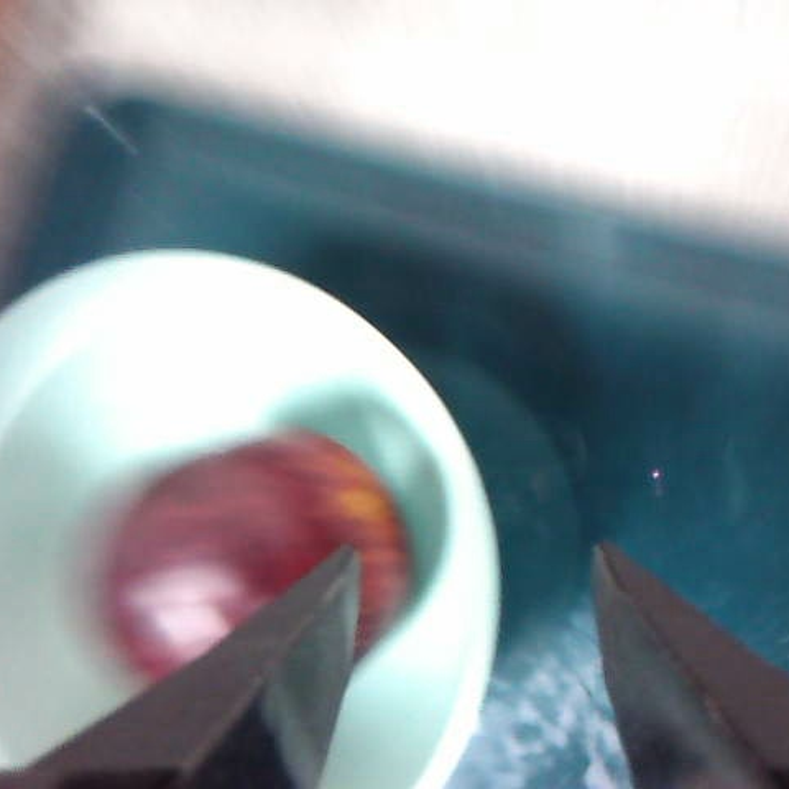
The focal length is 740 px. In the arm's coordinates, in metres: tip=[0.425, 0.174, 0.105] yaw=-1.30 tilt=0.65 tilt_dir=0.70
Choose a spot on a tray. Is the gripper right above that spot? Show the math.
Tray: pixel (755, 462)
Spot straight below the gripper: (500, 568)
Gap right in the picture ≈ 0.048 m
Gap up in the picture ≈ 0.025 m
Picture right, in the arm's axes = (cos(yaw), sin(yaw)) = (cos(-1.30), sin(-1.30)) = (0.267, -0.964)
Picture up, in the arm's axes = (-sin(yaw), cos(yaw)) = (0.964, 0.267)
Move = gap right * picture right + gap up * picture up = 0.048 * (0.267, -0.964) + 0.025 * (0.964, 0.267) = (0.037, -0.040) m
Goal = tip + move = (0.425, 0.174) + (0.037, -0.040) = (0.462, 0.134) m
Length of the move = sqrt(0.037^2 + (-0.040)^2) = 0.054 m
Lined up (within 0.02 m)? 0.054 >= 0.02, so no
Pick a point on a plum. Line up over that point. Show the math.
Plum: pixel (247, 551)
Spot straight below the gripper: (500, 568)
Gap right in the picture ≈ -0.051 m
Gap up in the picture ≈ 0.002 m
Picture right, in the arm's axes = (cos(yaw), sin(yaw)) = (cos(-1.30), sin(-1.30)) = (0.267, -0.964)
Picture up, in the arm's axes = (-sin(yaw), cos(yaw)) = (0.964, 0.267)
Move = gap right * picture right + gap up * picture up = -0.051 * (0.267, -0.964) + 0.002 * (0.964, 0.267) = (-0.012, 0.050) m
Goal = tip + move = (0.425, 0.174) + (-0.012, 0.050) = (0.413, 0.224) m
Length of the move = sqrt((-0.012)^2 + 0.050^2) = 0.051 m
Lined up to begin with (within 0.02 m)? 0.051 >= 0.02, so no
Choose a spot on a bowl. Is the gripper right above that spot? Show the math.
Bowl: pixel (48, 428)
Spot straight below the gripper: (500, 568)
Gap right in the picture ≈ -0.108 m
Gap up in the picture ≈ 0.029 m
Picture right, in the arm's axes = (cos(yaw), sin(yaw)) = (cos(-1.30), sin(-1.30)) = (0.267, -0.964)
Picture up, in the arm's axes = (-sin(yaw), cos(yaw)) = (0.964, 0.267)
Move = gap right * picture right + gap up * picture up = -0.108 * (0.267, -0.964) + 0.029 * (0.964, 0.267) = (-0.001, 0.112) m
Goal = tip + move = (0.425, 0.174) + (-0.001, 0.112) = (0.424, 0.286) m
Length of the move = sqrt((-0.001)^2 + 0.112^2) = 0.112 m
Lined up (within 0.02 m)? 0.112 >= 0.02, so no
